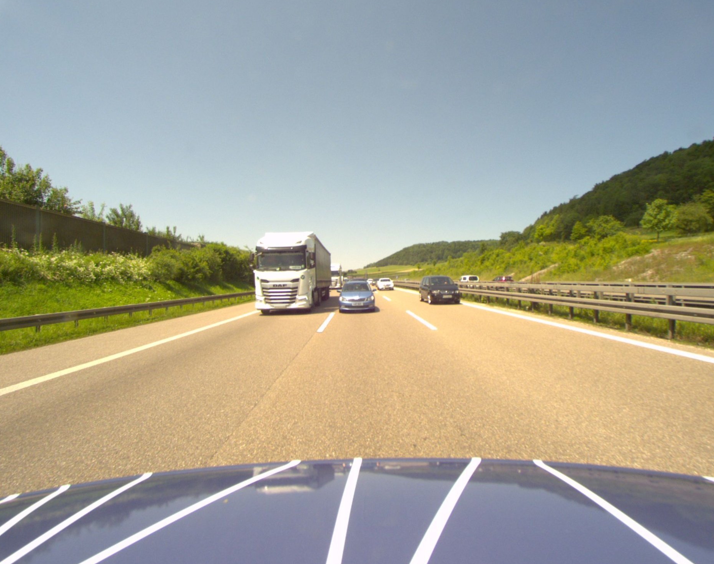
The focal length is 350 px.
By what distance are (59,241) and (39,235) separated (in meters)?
1.09

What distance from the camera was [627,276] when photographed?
39325mm

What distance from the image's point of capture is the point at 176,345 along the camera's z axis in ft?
30.6

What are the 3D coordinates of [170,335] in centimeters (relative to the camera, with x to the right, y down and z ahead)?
(-602, 172, 1133)

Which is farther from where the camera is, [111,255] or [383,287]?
[383,287]

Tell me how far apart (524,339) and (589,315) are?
4.61 m

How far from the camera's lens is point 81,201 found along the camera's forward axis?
21815mm

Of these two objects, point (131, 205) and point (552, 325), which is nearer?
point (552, 325)

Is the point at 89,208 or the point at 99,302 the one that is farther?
the point at 89,208

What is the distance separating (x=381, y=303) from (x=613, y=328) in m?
14.1

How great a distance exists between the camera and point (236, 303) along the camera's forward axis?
24127mm

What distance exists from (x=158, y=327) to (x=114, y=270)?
8.57m

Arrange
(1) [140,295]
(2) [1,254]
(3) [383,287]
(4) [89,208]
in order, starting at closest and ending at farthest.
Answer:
(2) [1,254] → (1) [140,295] → (4) [89,208] → (3) [383,287]

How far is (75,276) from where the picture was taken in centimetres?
1661

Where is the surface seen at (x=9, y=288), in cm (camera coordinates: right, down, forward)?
(-1316, 25, 1330)

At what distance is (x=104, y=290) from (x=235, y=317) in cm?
754

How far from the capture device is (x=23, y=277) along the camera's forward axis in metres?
14.2

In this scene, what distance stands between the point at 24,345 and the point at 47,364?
222cm

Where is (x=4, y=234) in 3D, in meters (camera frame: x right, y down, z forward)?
(-16.25, -2.16, 16.23)

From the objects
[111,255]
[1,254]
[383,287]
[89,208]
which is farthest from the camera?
[383,287]

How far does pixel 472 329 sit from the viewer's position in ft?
35.1

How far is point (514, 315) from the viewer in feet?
46.3

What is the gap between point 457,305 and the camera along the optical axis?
65.1 feet
